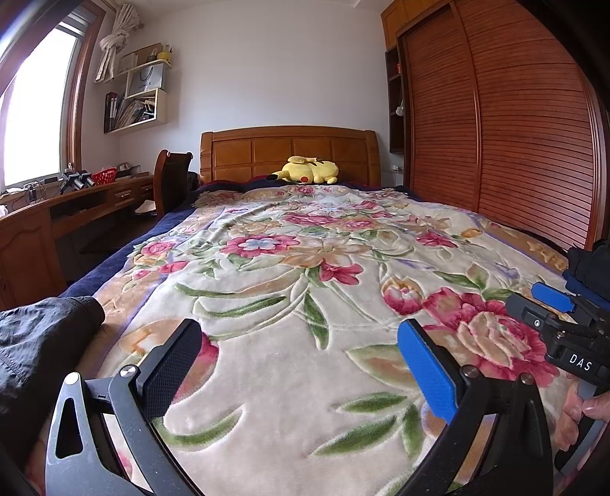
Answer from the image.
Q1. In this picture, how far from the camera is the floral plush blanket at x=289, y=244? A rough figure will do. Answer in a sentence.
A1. The camera is 0.6m from the floral plush blanket at x=289, y=244.

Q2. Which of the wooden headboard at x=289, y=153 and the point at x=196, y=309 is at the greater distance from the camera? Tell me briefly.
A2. Farther: the wooden headboard at x=289, y=153

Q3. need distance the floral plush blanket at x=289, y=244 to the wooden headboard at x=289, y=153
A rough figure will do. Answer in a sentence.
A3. It comes to 1.2m.

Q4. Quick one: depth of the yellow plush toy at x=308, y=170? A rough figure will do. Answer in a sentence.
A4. It's about 1.5m away.

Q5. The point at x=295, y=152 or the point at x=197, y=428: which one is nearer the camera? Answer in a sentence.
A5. That's the point at x=197, y=428.

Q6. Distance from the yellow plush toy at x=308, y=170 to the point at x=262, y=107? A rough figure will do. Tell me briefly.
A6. Best guess: 0.7m.

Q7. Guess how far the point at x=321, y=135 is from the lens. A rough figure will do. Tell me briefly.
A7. Somewhere near 1.6m.

